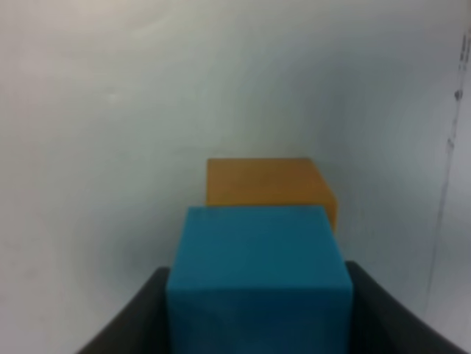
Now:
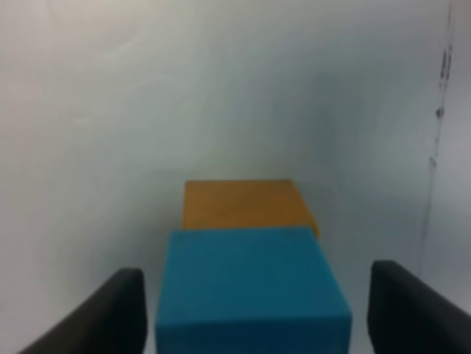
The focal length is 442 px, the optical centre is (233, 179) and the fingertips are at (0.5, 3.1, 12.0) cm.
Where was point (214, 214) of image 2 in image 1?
[237, 191]
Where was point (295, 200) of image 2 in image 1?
[314, 177]
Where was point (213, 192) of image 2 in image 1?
[234, 170]
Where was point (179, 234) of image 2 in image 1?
[196, 209]
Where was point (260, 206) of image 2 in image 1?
[281, 183]
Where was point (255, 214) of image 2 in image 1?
[277, 191]
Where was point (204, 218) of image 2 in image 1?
[228, 194]
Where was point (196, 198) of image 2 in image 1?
[217, 175]
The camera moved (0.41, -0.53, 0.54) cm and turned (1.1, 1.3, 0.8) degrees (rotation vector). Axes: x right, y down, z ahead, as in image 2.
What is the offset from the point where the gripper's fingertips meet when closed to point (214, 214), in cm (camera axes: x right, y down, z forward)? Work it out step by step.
In image 1: (237, 191)
Lens distortion: small, but there's too little parallax to triangulate reliably
Depth by eye: about 14.7 cm
Right of the camera = (x - centre x) * depth / focal length = (214 - 233) * 14.7 / 442 = -0.6 cm
Down from the camera = (y - centre y) * depth / focal length = (214 - 179) * 14.7 / 442 = 1.2 cm
From the fingertips = (right, down, depth) - fingertips = (-0.6, 1.2, 14.7) - (0.5, 3.1, 12.0) = (-1.1, -1.9, 2.7) cm
Between the fingers? no
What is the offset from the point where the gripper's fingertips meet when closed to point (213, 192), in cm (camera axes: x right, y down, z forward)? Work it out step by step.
In image 1: (234, 170)
Lens distortion: small, but there's too little parallax to triangulate reliably
Depth by eye: about 16.2 cm
Right of the camera = (x - centre x) * depth / focal length = (213 - 233) * 16.2 / 442 = -0.7 cm
Down from the camera = (y - centre y) * depth / focal length = (192 - 179) * 16.2 / 442 = 0.5 cm
From the fingertips = (right, down, depth) - fingertips = (-0.7, 0.5, 16.2) - (0.5, 3.1, 12.0) = (-1.2, -2.6, 4.2) cm
Between the fingers? no
